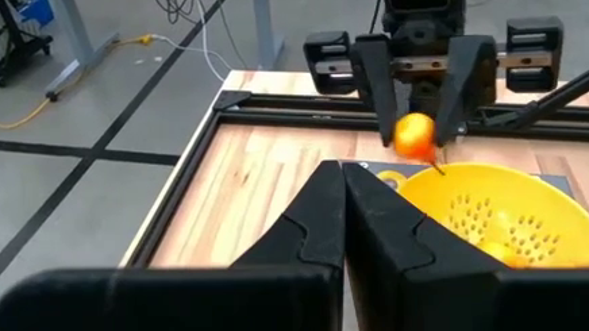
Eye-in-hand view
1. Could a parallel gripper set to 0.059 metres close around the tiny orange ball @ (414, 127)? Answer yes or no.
Yes.
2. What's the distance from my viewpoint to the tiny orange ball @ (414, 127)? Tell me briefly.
It's 0.271 metres away.
